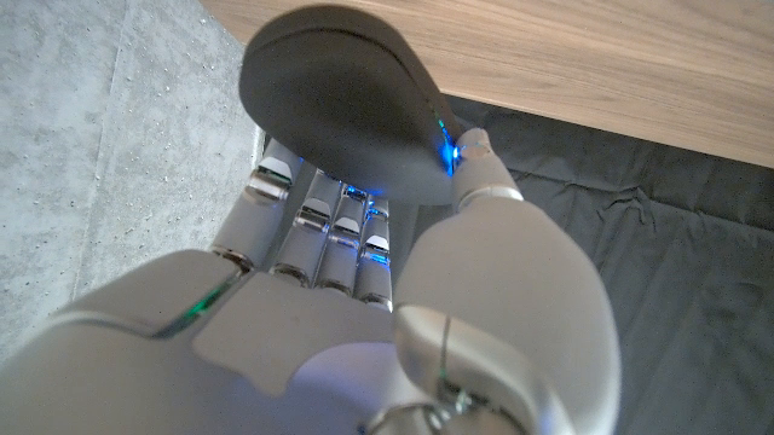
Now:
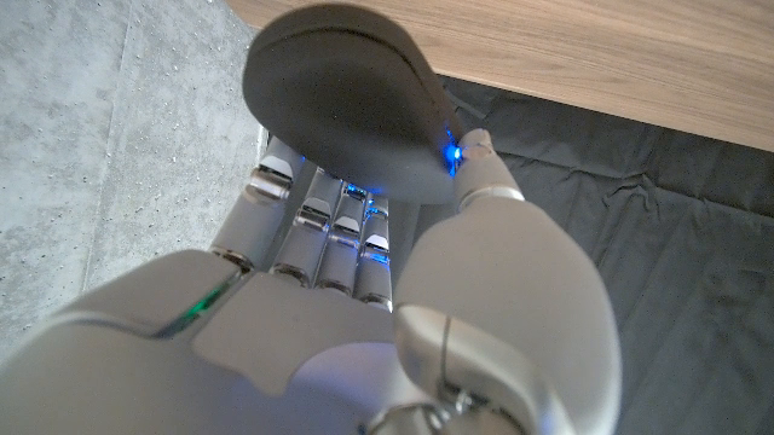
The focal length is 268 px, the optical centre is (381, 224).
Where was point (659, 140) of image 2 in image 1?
[652, 155]
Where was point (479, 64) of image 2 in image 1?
[472, 82]
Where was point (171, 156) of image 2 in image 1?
[162, 175]
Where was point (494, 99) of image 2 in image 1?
[487, 115]
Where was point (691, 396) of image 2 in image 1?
[692, 411]
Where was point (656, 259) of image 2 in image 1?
[653, 272]
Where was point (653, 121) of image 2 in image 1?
[646, 137]
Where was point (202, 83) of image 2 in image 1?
[195, 102]
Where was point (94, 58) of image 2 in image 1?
[83, 82]
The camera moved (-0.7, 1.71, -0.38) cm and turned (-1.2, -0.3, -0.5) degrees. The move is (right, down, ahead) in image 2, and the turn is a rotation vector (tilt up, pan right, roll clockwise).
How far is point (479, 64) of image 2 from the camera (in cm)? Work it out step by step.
In image 1: (472, 82)
Lens distortion: small, but non-square pixels can throw off triangulation
Estimated depth ≈ 40.3 cm
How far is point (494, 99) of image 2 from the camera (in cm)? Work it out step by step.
In image 1: (487, 115)
Lens distortion: small, but non-square pixels can throw off triangulation
Estimated depth ≈ 52.8 cm
